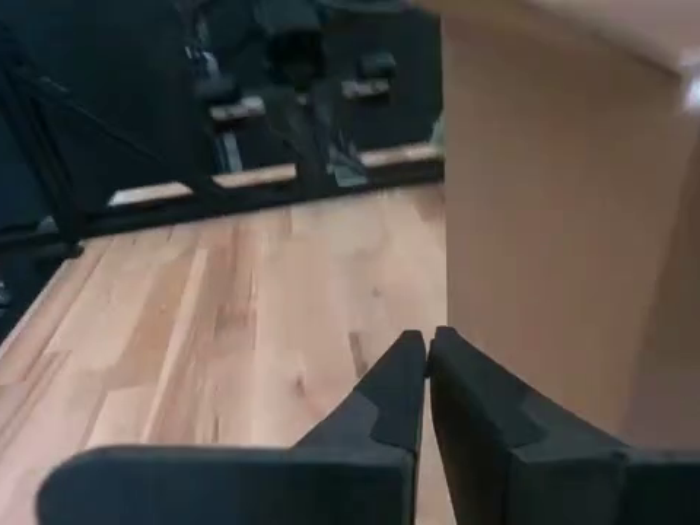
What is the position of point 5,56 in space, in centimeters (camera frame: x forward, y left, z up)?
(60.0, 42.1, 25.2)

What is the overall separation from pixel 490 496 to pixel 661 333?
0.09 m

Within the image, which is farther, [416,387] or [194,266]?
[194,266]

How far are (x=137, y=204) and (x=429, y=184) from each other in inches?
18.18

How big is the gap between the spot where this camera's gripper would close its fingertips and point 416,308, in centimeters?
37.3

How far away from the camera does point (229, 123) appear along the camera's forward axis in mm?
451

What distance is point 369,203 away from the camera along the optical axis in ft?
2.33

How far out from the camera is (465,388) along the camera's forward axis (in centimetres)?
7.4

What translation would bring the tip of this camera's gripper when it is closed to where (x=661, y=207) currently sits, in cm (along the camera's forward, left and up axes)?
(0.3, -5.9, 3.3)

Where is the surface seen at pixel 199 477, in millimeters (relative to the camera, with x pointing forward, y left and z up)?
(35, 11, -16)

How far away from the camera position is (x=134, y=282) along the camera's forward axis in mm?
595

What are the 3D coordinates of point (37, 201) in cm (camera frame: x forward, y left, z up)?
(71.9, 46.0, 8.9)

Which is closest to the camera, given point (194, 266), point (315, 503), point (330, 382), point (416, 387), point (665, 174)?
point (315, 503)

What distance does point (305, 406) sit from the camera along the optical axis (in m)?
0.38

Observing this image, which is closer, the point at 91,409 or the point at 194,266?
the point at 91,409

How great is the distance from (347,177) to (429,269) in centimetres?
27.5

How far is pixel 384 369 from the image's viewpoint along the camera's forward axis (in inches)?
3.20

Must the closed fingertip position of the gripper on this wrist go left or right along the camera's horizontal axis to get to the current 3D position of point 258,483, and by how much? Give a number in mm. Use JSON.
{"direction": "left", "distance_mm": 24}

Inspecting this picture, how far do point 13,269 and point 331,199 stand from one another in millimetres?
472

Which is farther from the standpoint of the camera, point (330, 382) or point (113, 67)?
point (113, 67)

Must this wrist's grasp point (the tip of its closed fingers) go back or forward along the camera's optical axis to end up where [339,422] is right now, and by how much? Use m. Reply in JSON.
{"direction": "back", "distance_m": 0.045}

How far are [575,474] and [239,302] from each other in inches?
19.91

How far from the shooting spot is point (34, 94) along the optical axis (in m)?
0.63

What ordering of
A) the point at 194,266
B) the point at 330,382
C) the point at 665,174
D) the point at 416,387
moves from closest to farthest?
the point at 416,387 < the point at 665,174 < the point at 330,382 < the point at 194,266

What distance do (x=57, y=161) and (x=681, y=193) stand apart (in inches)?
29.74

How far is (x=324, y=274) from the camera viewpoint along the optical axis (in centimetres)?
55.5

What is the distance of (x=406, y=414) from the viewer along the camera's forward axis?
64mm
